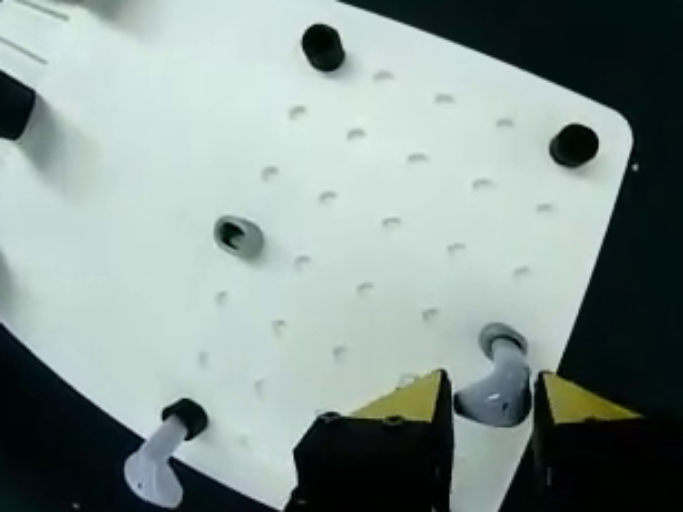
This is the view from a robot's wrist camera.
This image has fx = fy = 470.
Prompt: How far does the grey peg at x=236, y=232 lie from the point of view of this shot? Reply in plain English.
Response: Approximately 135 mm.

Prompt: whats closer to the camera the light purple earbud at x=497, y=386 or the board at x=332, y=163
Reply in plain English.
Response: The light purple earbud is closer to the camera.

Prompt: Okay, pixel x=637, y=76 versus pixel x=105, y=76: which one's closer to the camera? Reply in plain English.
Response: Pixel x=637, y=76 is the nearer one.

